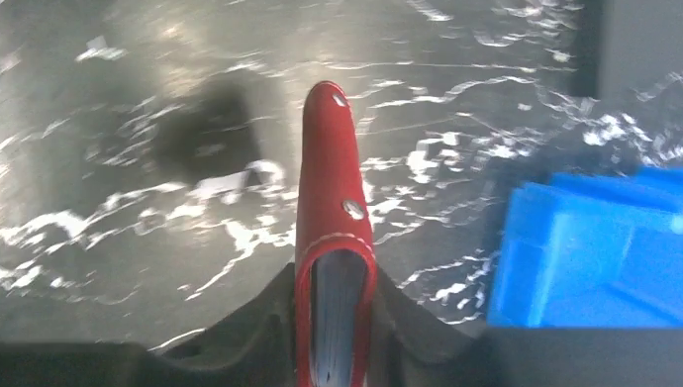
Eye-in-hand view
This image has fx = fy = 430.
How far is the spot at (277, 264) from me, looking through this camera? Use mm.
It's about 266 mm away.
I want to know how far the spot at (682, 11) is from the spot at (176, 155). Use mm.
I'd say 407 mm.
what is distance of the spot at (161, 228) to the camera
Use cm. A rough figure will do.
That's 23 cm.
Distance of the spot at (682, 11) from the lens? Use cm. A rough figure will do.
I'd estimate 36 cm.
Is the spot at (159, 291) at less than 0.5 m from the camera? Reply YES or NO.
YES
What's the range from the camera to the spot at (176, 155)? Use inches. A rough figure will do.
The depth is 9 in.
